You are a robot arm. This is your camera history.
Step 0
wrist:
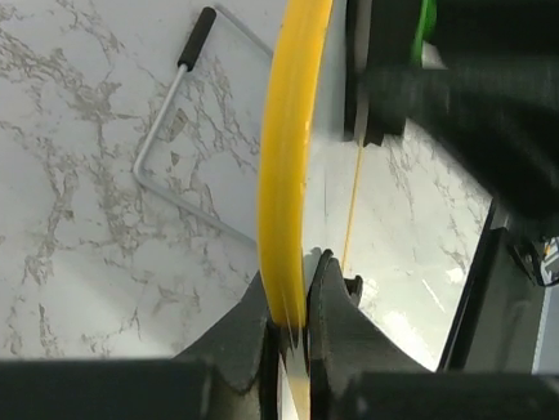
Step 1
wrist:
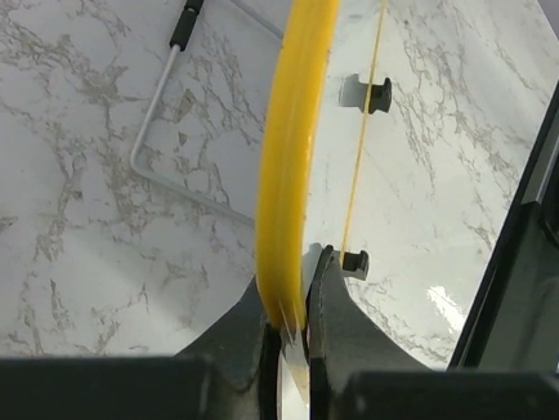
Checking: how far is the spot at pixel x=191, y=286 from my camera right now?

roughly 29.4 cm

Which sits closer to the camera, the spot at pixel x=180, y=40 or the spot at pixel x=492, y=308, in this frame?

the spot at pixel x=180, y=40

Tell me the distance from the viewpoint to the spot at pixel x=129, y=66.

roughly 29.9 cm

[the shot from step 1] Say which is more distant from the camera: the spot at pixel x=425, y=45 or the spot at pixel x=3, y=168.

the spot at pixel x=425, y=45

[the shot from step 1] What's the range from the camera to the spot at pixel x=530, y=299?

roughly 52.0 cm

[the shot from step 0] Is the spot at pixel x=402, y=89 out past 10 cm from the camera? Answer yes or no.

yes

